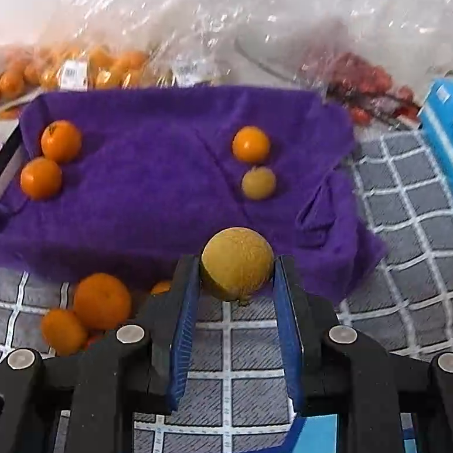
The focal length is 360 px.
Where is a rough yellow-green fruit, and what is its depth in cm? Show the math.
Pixel: (237, 258)
Opposite edges: (210, 292), (260, 235)
Span in the image = √((260 - 210)² + (292 - 235)²) = 76 px
Physical span ≈ 2.5 cm
Depth = focal length · physical span / span in the image = 360 · 2.5 / 76 = 11.8 cm
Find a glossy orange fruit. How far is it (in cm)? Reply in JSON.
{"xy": [42, 179], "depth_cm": 29.4}
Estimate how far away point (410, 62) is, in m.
0.42
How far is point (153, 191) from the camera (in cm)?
31.6
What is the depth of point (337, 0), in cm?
42.8
